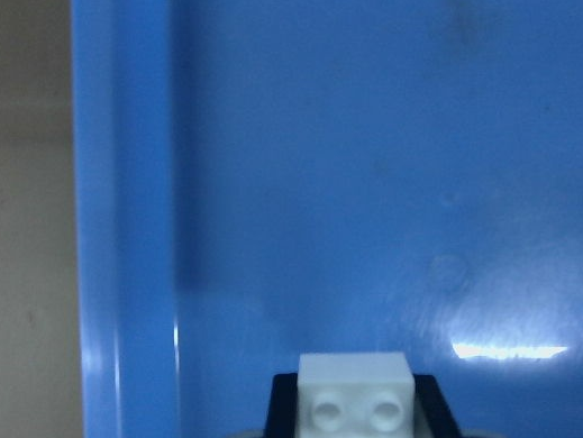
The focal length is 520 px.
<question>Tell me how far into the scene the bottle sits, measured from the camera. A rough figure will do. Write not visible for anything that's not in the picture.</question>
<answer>not visible</answer>
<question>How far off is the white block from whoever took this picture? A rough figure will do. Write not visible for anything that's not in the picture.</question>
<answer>Roughly 140 millimeters.</answer>
